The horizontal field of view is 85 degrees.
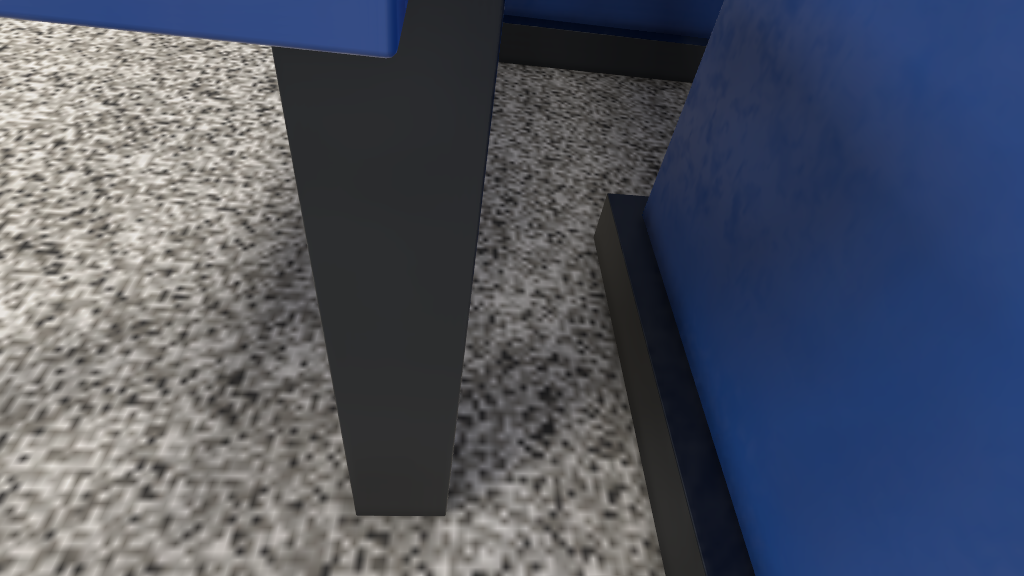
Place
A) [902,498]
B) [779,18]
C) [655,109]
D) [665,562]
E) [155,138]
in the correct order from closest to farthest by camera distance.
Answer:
[902,498] < [779,18] < [665,562] < [155,138] < [655,109]

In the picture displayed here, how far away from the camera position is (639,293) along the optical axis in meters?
0.78

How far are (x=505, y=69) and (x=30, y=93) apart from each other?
3.233 ft

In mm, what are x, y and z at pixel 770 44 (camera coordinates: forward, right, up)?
(567, 261, 246)

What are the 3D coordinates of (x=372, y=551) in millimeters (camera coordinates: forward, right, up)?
(604, -150, -283)

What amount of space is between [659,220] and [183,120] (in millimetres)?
921

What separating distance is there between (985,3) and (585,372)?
57.8 cm

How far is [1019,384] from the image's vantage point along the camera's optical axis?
0.31 metres

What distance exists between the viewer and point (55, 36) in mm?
1241

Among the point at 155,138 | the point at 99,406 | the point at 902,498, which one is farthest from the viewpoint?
the point at 155,138

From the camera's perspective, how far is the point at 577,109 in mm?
1322

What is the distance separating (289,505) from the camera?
62.5cm

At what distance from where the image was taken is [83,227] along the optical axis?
34.15 inches

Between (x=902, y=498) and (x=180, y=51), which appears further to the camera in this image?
(x=180, y=51)

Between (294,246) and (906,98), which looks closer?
(906,98)

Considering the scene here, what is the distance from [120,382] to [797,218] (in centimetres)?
79.0

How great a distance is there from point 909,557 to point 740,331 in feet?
0.85

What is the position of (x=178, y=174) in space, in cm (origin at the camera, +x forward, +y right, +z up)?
(98.0, -58.1, 19.8)

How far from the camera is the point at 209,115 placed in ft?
3.65

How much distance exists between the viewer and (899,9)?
1.326 ft

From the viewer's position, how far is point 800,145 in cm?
50.9

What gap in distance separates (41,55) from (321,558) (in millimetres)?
1251

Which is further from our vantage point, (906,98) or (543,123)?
(543,123)
